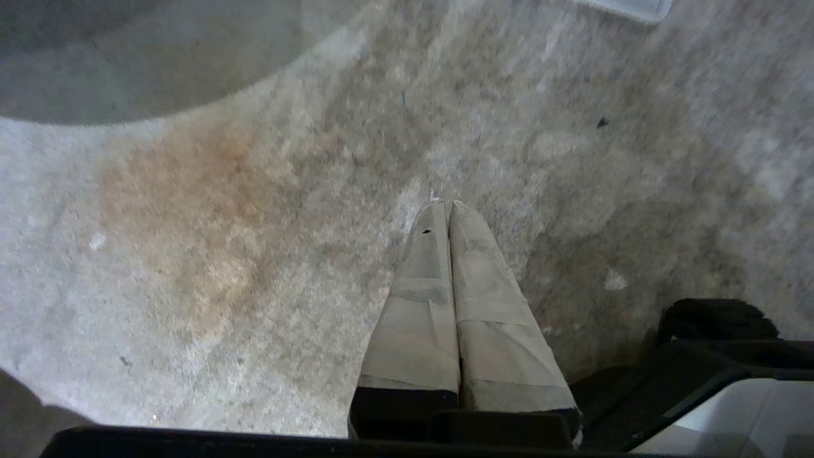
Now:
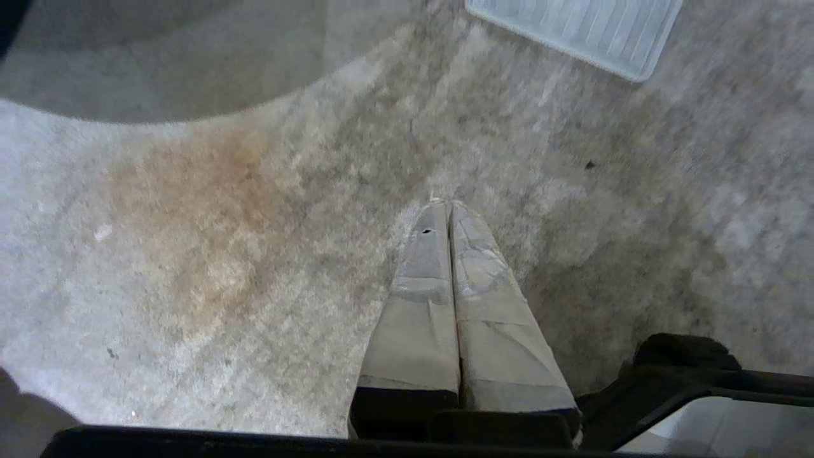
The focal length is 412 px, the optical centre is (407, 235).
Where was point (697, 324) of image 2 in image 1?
[727, 284]
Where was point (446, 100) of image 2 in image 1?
[440, 66]
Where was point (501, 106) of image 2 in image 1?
[500, 66]
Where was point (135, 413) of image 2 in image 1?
[156, 417]
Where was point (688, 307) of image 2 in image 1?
[716, 267]
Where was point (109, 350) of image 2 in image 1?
[122, 357]
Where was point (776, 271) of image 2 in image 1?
[812, 221]
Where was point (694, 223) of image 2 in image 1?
[720, 176]
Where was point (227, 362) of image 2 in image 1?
[240, 361]
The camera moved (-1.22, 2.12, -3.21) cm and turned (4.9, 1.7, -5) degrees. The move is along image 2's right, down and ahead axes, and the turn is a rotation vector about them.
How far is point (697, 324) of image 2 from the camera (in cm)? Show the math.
In image 1: (727, 284)
Lens distortion: small
Without the rotation = (727, 284) rotated by (-4.9, -1.7, 5) degrees = (706, 346)
Parallax in y = 346 - 324 = 22 px
Pixels from centre = 346 - 235 = 111 px
Depth = (focal length * move down - pixels from centre * move ahead) / parallax = (412 * 2.12 - 111 * (-3.21)) / 22 = (873.44 - (-356.31)) / 22 = 1229.75 / 22 = 55.9 cm
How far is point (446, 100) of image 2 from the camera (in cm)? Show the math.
In image 1: (440, 66)
Lens distortion: small
Without the rotation = (440, 66) rotated by (-4.9, -1.7, 5) degrees = (440, 109)
Parallax in y = 109 - 100 = 9 px, too small to triangulate
Depth by eye: about 56.2 cm
